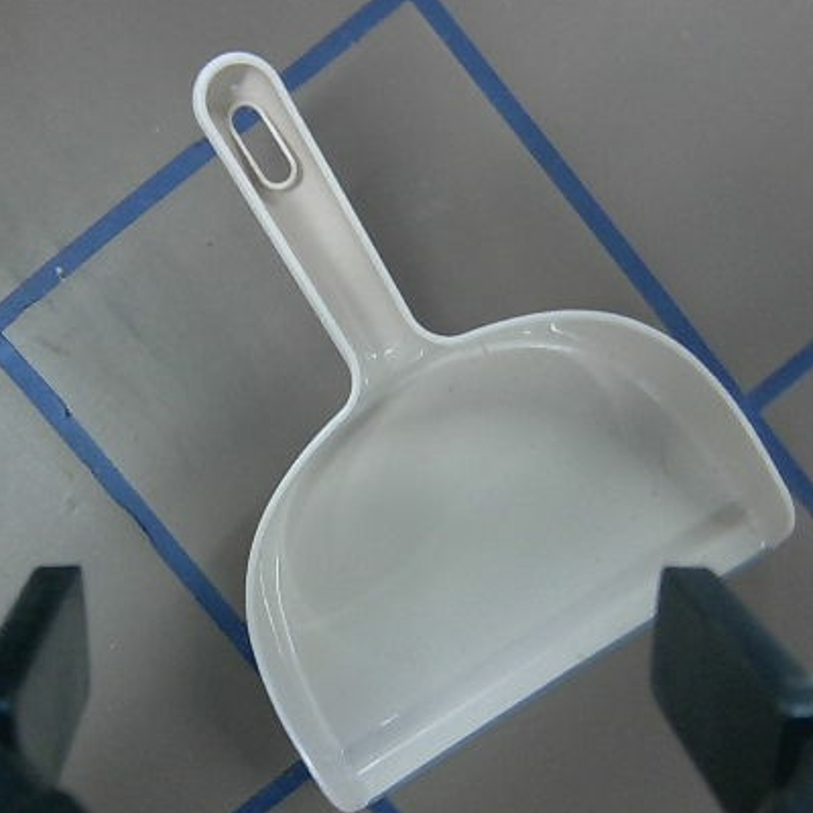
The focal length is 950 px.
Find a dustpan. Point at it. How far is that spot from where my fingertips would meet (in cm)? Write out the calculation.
Where the fingertips would meet: pixel (371, 602), depth ≈ 15.9 cm
Dustpan: pixel (474, 529), depth ≈ 41.9 cm
Forward = object depth − fingertip depth = 41.9 − 15.9 = 26.0 cm
Right of the fingertips ≈ 6.4 cm
Down from the fingertips ≈ 3.1 cm
Total distance = √(forward² + right² + down²) = √(26.0² + 6.4² + 3.1²) = 27.0 cm
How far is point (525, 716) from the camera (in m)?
0.424
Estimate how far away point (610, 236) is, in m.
0.417
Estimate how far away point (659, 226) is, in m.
0.417
